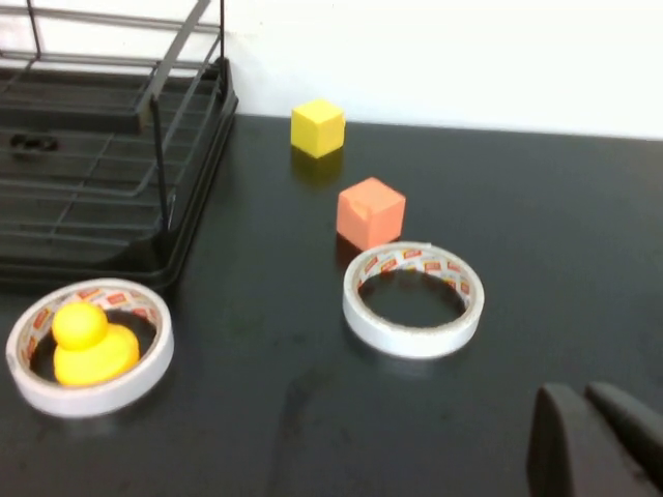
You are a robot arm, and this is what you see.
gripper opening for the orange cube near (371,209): 5.5 centimetres.
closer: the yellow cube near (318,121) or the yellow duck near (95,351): The yellow duck.
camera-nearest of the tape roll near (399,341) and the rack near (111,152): The tape roll.
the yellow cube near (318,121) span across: 5.3 centimetres.
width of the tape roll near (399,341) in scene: 10.4 centimetres.
